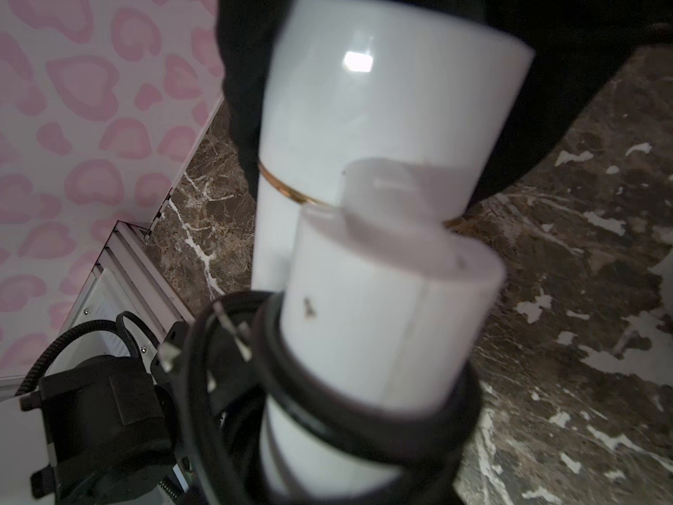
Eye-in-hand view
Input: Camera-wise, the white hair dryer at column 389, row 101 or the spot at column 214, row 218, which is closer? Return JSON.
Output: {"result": "white hair dryer at column 389, row 101"}
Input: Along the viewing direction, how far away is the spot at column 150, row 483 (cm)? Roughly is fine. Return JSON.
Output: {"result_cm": 7}
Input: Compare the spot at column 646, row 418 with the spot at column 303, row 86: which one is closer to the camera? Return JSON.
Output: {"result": "spot at column 303, row 86"}
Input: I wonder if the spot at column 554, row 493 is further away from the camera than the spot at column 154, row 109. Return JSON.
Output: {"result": false}
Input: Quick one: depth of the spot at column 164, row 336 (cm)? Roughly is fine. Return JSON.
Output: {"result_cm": 35}
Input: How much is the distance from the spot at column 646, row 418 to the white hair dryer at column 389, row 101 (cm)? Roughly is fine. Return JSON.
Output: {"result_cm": 24}
